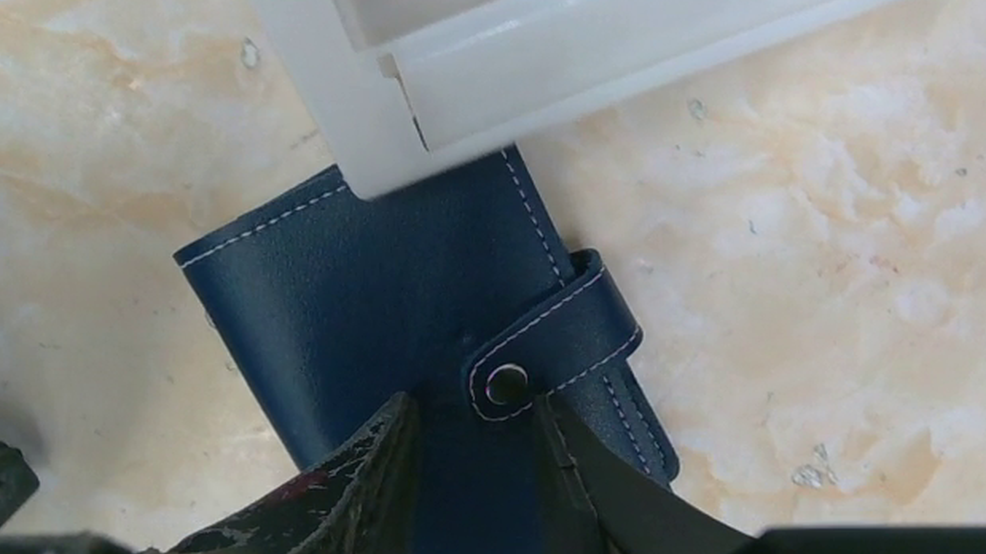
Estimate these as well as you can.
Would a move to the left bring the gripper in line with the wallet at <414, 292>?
Yes
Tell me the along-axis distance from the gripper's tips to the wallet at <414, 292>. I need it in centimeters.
Roughly 1.6 centimetres.
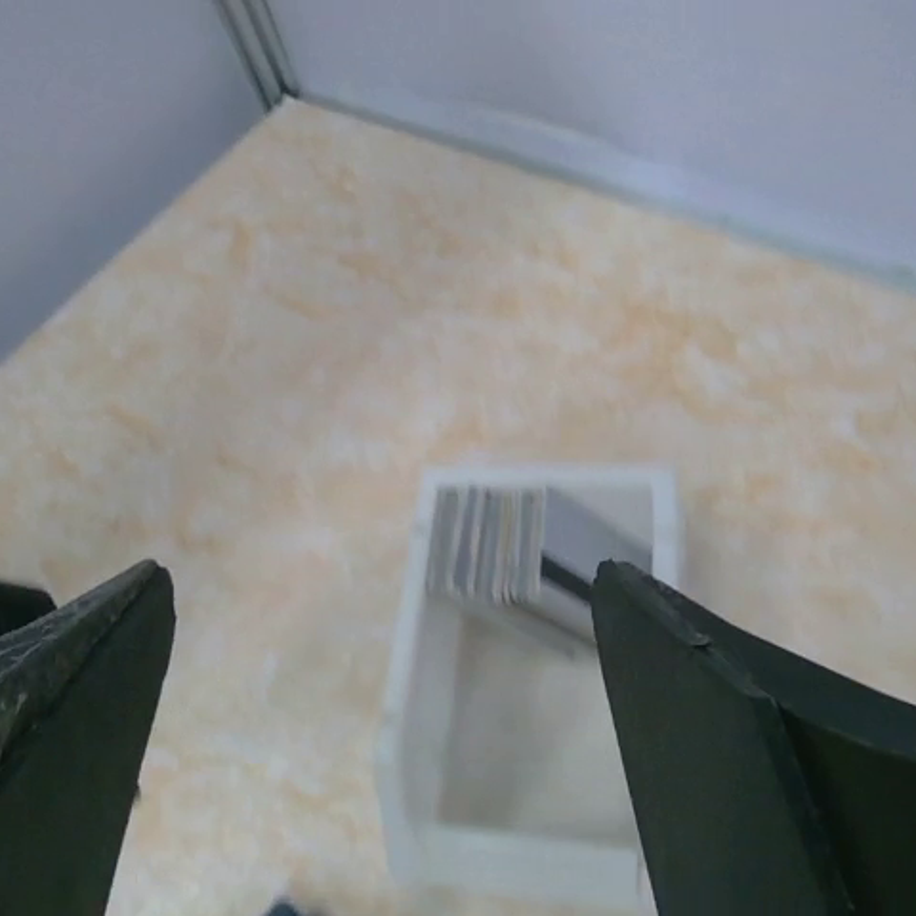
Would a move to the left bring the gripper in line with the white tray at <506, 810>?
No
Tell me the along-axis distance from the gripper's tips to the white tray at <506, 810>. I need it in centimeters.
Roughly 4.5 centimetres.
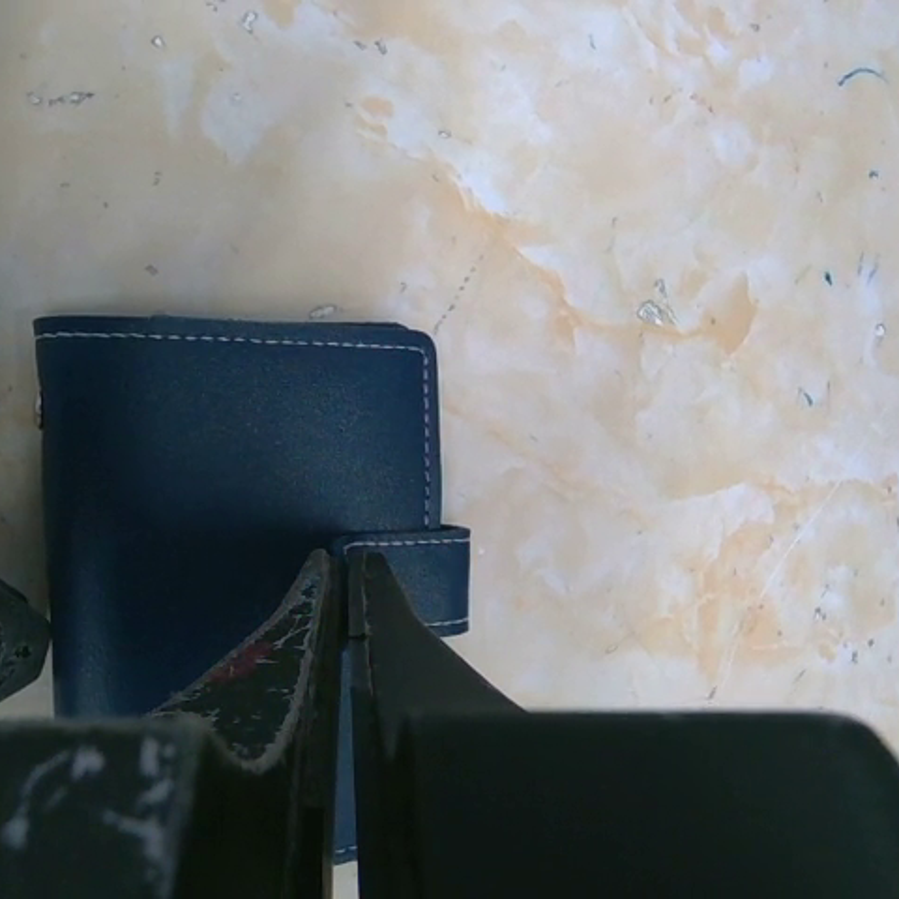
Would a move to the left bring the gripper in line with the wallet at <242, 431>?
Yes
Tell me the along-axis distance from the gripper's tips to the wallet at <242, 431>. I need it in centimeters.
Roughly 1.9 centimetres.
